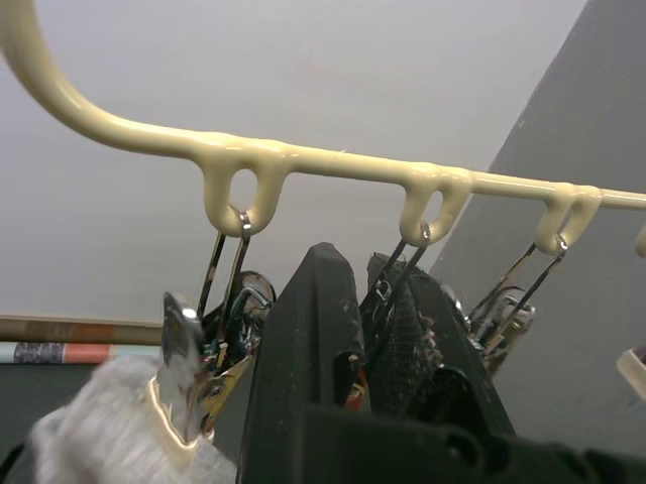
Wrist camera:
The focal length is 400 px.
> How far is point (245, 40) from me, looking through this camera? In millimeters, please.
Roughly 536 millimeters.
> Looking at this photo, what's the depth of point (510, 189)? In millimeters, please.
Roughly 113 millimeters.
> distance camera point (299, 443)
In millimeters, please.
Roughly 48 millimeters.
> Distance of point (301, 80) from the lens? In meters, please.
Roughly 0.585 meters.
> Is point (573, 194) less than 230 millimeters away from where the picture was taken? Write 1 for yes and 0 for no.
1
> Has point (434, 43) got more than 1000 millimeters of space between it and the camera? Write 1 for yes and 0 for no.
0
